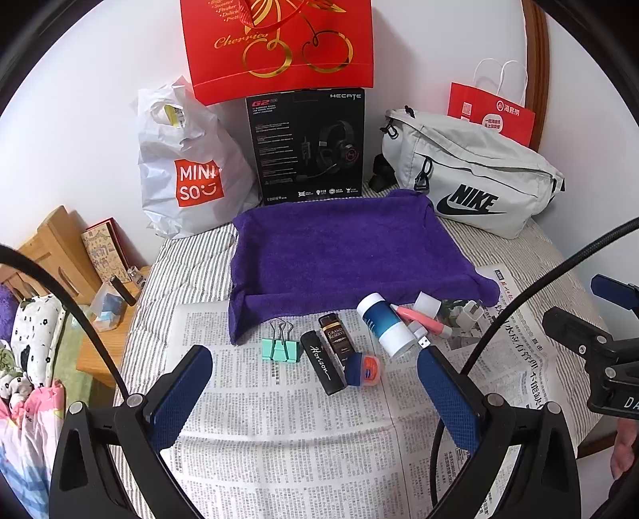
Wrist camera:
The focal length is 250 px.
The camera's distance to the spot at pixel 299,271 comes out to 35.9 centimetres.
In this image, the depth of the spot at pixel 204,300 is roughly 34.3 centimetres.
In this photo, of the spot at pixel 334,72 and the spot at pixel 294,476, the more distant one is the spot at pixel 334,72.
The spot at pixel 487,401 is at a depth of 6.1 centimetres.
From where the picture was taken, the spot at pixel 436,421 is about 20.4 centimetres away.
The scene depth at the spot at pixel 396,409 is 22.2 centimetres.
